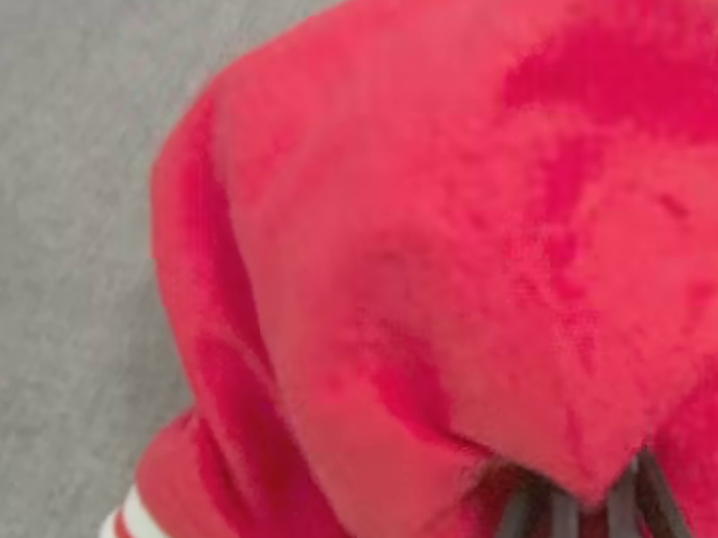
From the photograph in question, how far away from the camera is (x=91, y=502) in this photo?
0.161 metres

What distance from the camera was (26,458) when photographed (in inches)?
6.66

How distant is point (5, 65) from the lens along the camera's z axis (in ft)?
0.777

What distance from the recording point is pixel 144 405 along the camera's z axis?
0.560ft

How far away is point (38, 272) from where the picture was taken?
0.640 ft

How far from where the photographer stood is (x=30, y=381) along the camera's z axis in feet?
0.588

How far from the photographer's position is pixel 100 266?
193 mm

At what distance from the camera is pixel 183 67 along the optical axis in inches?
8.92
